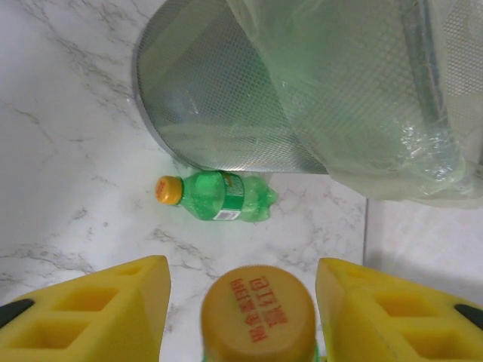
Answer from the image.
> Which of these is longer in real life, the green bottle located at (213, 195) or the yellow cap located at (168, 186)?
the green bottle
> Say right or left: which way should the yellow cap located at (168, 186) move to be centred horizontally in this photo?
right
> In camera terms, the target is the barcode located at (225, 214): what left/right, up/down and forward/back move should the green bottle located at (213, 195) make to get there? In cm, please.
1.2 cm right, 2.2 cm down, 1.2 cm forward
